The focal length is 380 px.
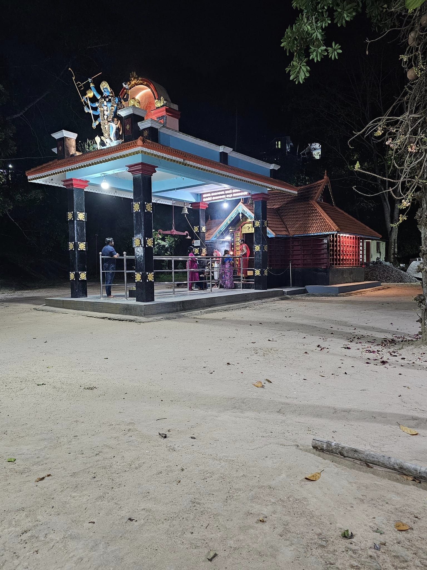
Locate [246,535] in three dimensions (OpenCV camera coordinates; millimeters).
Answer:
(166, 1274, 1931)

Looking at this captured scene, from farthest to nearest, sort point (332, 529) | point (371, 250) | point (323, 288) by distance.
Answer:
point (371, 250) → point (323, 288) → point (332, 529)

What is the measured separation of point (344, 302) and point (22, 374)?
10.6 meters

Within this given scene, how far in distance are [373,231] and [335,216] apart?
3.89m

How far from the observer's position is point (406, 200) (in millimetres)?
5699

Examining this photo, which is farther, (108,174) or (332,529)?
(108,174)

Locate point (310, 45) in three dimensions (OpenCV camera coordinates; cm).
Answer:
(120, -296, 469)

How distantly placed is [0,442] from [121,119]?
10.1 meters

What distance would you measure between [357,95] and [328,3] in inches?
921

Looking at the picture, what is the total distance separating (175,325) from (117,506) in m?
6.32

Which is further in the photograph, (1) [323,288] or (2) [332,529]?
(1) [323,288]

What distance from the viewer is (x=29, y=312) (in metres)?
10.9

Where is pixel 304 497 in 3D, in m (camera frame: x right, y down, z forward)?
(0.53, 1.25, 2.24)

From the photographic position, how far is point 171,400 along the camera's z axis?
3.87 meters

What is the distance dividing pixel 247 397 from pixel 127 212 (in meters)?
28.2

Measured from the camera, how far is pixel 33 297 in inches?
613

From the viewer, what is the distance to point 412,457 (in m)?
2.66

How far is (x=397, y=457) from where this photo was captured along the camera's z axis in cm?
266

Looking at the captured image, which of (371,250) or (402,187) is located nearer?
(402,187)

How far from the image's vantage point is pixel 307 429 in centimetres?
317

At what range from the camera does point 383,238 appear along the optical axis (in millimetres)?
35500

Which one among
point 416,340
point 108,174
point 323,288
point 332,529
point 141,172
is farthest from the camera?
point 323,288

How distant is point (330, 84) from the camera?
83.6 ft
